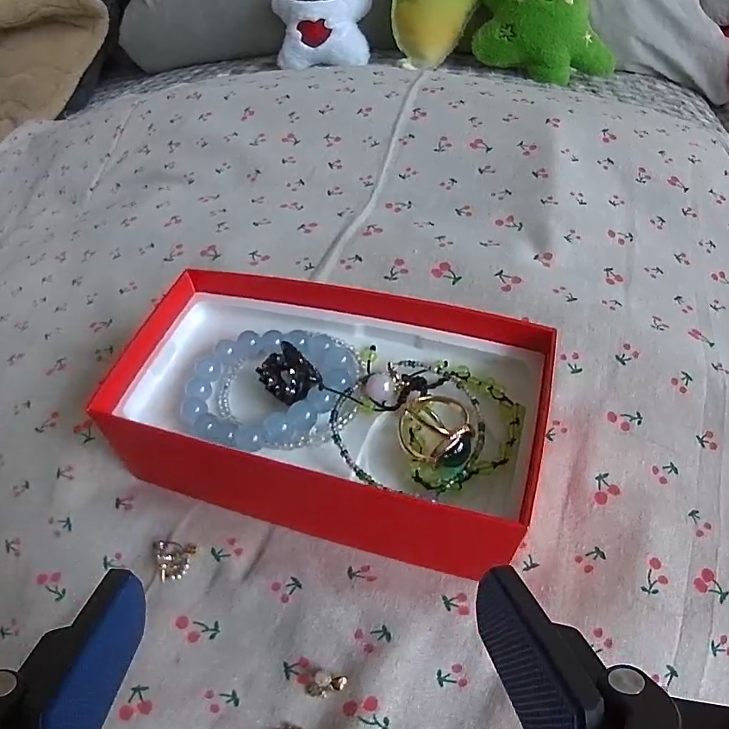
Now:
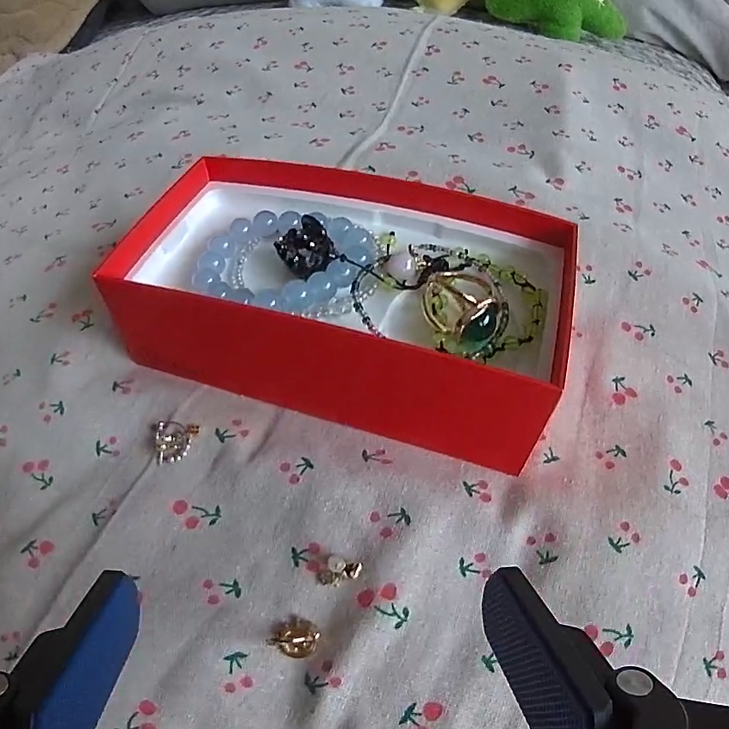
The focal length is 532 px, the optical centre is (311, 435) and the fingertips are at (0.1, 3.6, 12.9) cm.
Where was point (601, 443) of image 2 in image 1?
[581, 546]
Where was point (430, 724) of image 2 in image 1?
out of view
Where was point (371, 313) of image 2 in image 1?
[349, 444]
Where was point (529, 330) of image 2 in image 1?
[504, 451]
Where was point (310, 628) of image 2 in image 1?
out of view
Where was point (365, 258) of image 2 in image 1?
[345, 382]
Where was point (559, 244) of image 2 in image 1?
[539, 349]
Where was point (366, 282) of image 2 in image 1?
[345, 408]
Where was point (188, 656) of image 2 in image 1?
out of view
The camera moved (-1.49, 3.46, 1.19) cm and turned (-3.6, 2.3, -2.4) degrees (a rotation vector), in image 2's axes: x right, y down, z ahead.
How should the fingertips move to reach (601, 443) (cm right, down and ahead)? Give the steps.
Same point in image 1: (581, 546)
Lens distortion: too large to triangulate
Depth ≈ 19.2 cm
Right of the camera ≈ 11.7 cm
Down from the camera ≈ 0.3 cm
Offset = (right, down, depth) - fingertips = (11.7, 0.3, 19.2) - (0.1, 3.6, 12.9) = (11.6, -3.3, 6.3) cm
Would closing now pinch that exact spot? no
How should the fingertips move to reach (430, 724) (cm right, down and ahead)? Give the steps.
Same point in image 1: out of view, so can't triangulate
Depth ≈ 14.4 cm
Right of the camera ≈ 3.7 cm
Down from the camera ≈ 8.9 cm
Offset = (right, down, depth) - fingertips = (3.7, 8.9, 14.4) - (0.1, 3.6, 12.9) = (3.6, 5.3, 1.5) cm
Would closing now pinch that exact spot? no
